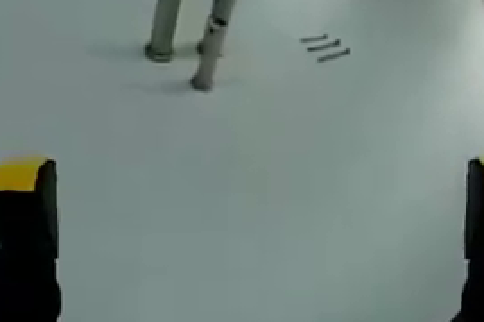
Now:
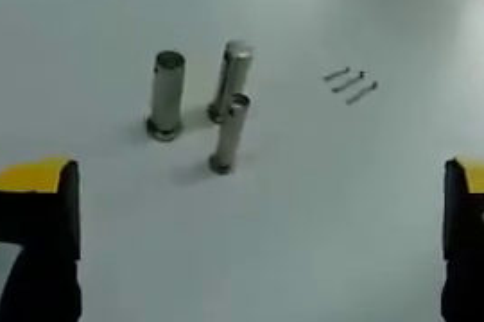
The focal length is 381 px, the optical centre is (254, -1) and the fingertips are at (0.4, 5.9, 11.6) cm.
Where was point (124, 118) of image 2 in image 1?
[124, 42]
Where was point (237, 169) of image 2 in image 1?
[214, 90]
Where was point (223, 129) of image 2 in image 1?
[203, 55]
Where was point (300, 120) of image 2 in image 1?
[275, 66]
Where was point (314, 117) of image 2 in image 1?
[289, 66]
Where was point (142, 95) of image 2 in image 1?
[144, 28]
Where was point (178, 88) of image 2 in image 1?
[173, 19]
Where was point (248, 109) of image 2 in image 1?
[225, 34]
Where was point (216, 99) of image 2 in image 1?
[204, 36]
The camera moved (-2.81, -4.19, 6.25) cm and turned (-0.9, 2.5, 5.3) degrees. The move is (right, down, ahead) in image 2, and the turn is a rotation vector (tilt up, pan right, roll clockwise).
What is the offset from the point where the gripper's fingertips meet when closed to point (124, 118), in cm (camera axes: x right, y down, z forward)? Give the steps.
Same point in image 1: (124, 42)
Lens distortion: too large to triangulate
Estimated depth: about 25.8 cm
Right of the camera: about -9.5 cm
Down from the camera: about 8.8 cm
Offset = (right, down, depth) - fingertips = (-9.5, 8.8, 25.8) - (0.4, 5.9, 11.6) = (-9.9, 2.9, 14.2) cm
Is that point where the fingertips would close? no
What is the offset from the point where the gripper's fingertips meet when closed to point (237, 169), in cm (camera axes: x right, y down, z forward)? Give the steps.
Same point in image 1: (214, 90)
Lens distortion: too large to triangulate
Estimated depth: about 24.4 cm
Right of the camera: about -1.2 cm
Down from the camera: about 11.7 cm
Offset = (right, down, depth) - fingertips = (-1.2, 11.7, 24.4) - (0.4, 5.9, 11.6) = (-1.6, 5.8, 12.8) cm
Is that point where the fingertips would close? no
